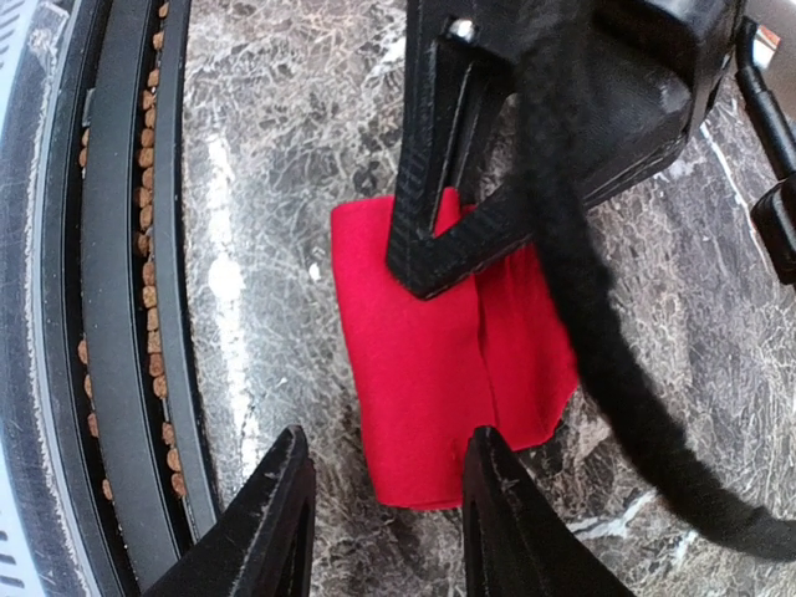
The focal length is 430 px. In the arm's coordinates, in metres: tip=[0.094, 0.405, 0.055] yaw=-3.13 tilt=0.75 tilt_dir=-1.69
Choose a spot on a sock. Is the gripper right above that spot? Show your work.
Sock: pixel (435, 361)
Spot straight below the gripper: (380, 431)
Offset right in the image ≈ 0.014 m
Offset up in the image ≈ 0.018 m
Image right, in the arm's axes = (cos(yaw), sin(yaw)) = (cos(-3.13), sin(-3.13)) = (-1.000, -0.012)
Image up, in the arm's axes = (-sin(yaw), cos(yaw)) = (0.012, -1.000)
Move = offset right * image right + offset up * image up = 0.014 * (-1.000, -0.012) + 0.018 * (0.012, -1.000) = (-0.014, -0.018) m
Target = tip + move = (0.094, 0.405) + (-0.014, -0.018) = (0.080, 0.387) m
Length of the move = sqrt((-0.014)^2 + (-0.018)^2) = 0.023 m
Lined up (within 0.02 m)? 0.023 >= 0.02, so no
